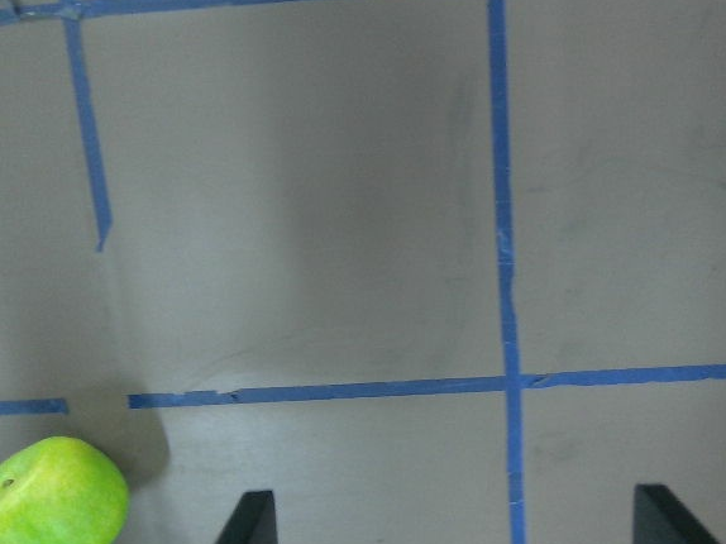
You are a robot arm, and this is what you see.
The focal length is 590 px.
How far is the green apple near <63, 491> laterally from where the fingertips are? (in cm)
left by 20.9
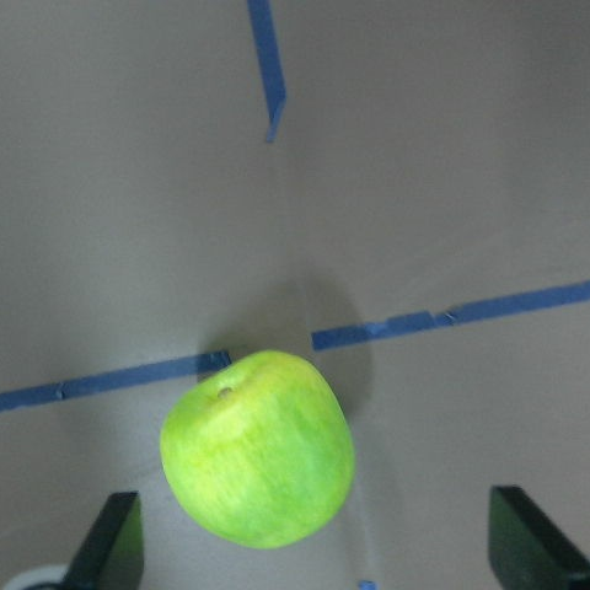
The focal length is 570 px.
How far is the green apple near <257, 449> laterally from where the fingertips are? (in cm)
left by 1.7
